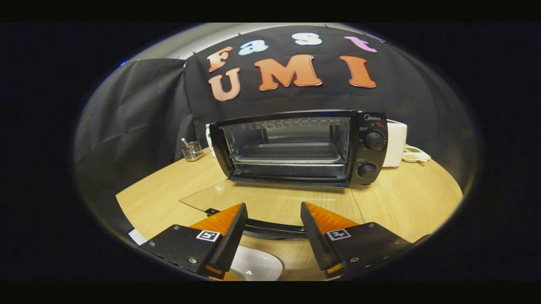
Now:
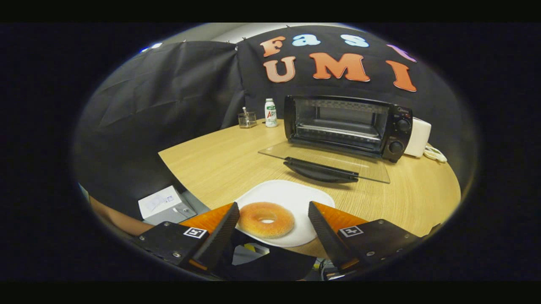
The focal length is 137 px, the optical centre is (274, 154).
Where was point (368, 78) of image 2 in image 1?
[320, 81]
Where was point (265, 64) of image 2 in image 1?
[210, 80]
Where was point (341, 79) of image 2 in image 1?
[289, 87]
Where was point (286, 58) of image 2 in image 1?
[230, 71]
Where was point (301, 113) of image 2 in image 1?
[240, 141]
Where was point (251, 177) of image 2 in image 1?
hidden
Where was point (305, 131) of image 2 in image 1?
[245, 167]
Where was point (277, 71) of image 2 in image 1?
[222, 88]
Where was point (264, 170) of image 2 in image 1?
hidden
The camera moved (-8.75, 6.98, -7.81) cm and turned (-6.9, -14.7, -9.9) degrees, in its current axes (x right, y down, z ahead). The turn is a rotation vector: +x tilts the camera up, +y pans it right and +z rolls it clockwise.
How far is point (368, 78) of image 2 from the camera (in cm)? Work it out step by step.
Same point in image 1: (320, 81)
Lens distortion: too large to triangulate
Estimated depth ≈ 53.7 cm
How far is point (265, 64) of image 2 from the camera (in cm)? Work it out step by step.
Same point in image 1: (210, 80)
Lens distortion: too large to triangulate
Estimated depth ≈ 91.1 cm
